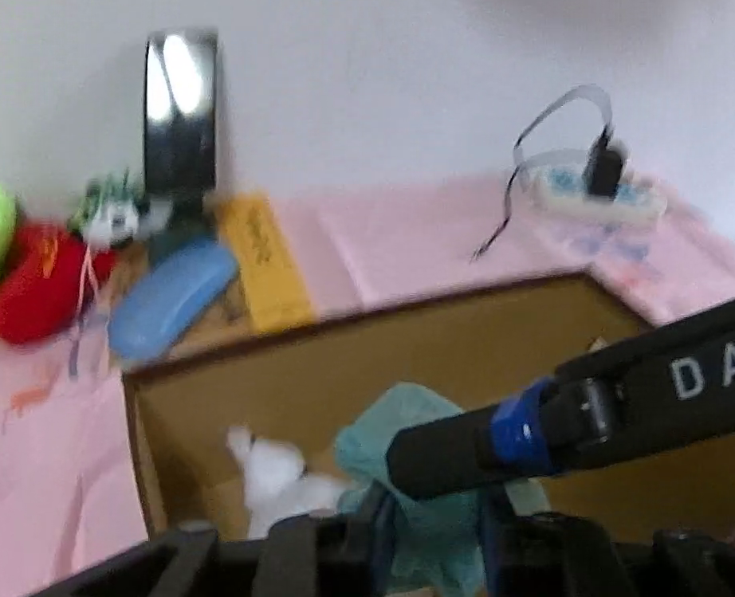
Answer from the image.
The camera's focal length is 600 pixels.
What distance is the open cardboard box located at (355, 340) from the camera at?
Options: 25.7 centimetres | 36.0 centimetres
36.0 centimetres
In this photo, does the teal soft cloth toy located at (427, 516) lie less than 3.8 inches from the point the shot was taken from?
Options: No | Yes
No
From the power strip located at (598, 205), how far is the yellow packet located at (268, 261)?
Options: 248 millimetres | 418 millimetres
418 millimetres
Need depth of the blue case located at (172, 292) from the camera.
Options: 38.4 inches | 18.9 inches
18.9 inches
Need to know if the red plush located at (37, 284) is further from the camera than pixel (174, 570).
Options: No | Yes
Yes
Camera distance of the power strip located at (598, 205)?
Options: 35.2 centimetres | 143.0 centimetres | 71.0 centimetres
71.0 centimetres
